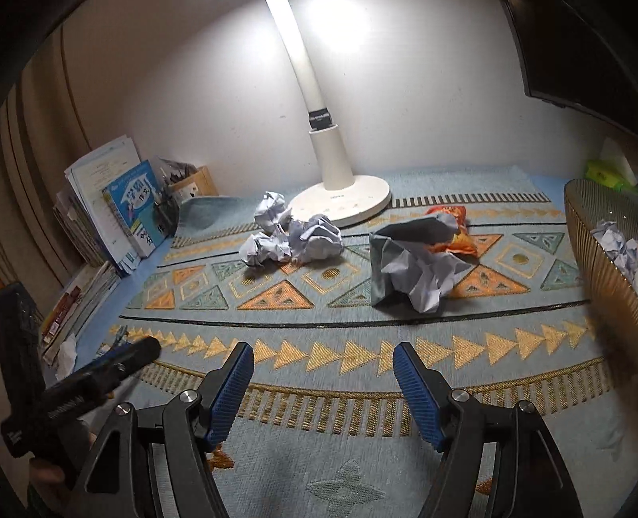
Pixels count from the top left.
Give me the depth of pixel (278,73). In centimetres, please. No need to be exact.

Approximately 30 centimeters

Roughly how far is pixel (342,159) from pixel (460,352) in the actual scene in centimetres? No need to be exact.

Approximately 31 centimeters

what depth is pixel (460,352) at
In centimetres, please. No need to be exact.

Approximately 15 centimeters

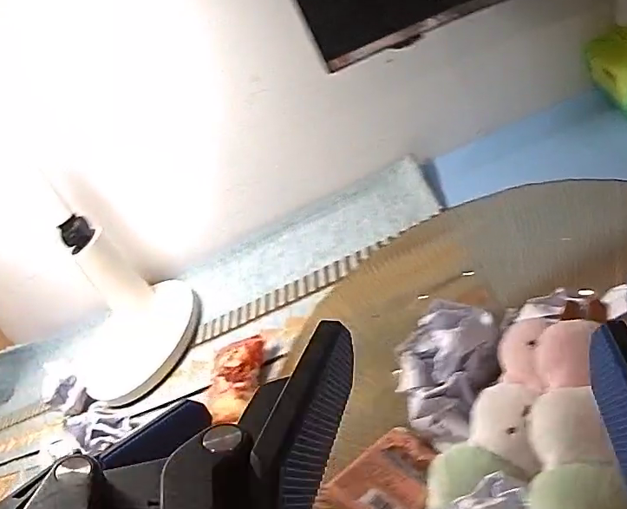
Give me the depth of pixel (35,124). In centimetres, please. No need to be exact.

Approximately 51 centimeters

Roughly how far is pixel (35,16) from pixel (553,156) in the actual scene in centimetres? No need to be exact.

Approximately 52 centimeters

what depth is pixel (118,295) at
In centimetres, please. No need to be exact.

Approximately 54 centimeters

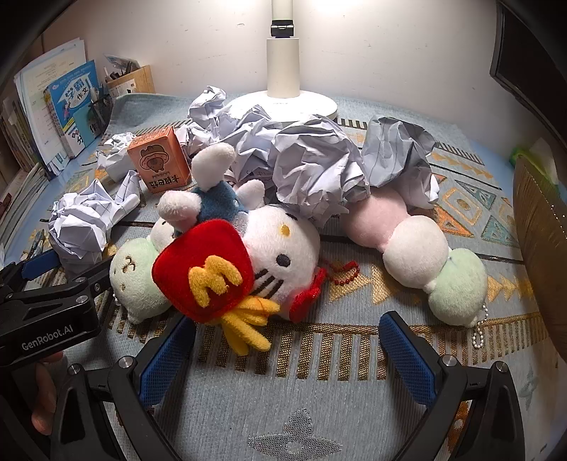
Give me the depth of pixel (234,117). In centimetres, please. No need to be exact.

Approximately 22 centimeters

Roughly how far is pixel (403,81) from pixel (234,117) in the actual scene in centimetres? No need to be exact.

Approximately 30 centimeters

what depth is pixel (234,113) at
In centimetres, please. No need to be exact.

Approximately 23 centimeters

